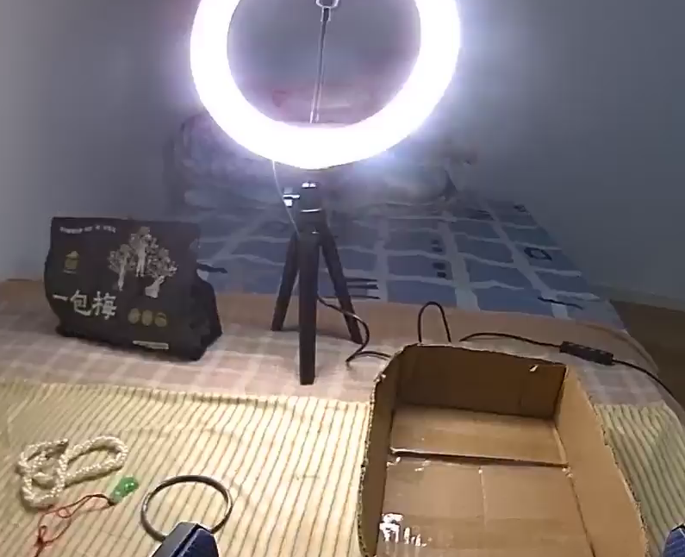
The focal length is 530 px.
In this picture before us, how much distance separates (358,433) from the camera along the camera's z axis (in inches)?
17.93

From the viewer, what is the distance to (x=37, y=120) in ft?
2.611

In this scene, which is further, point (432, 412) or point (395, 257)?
point (395, 257)

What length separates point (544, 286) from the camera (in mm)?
927

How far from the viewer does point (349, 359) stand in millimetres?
590

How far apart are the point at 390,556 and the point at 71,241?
20.89 inches

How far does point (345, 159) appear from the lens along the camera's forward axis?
53.2cm

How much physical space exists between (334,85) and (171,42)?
3.158 ft

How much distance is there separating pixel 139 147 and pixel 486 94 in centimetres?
111.1

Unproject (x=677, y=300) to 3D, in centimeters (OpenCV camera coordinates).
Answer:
(129.7, 4.4, 178.0)

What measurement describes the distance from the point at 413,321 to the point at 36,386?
47.2cm

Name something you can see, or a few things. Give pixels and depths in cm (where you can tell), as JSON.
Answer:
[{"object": "empty cardboard box", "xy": [610, 472], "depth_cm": 32.2}, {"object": "bangle", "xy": [187, 505]}]

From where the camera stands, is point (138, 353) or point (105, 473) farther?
point (138, 353)

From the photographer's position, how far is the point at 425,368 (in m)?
0.484

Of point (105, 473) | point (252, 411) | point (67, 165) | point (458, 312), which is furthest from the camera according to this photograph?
point (67, 165)

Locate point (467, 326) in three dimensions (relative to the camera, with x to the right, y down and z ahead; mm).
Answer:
(165, 62, 689)

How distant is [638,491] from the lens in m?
0.369

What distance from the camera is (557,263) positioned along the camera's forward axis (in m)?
1.088
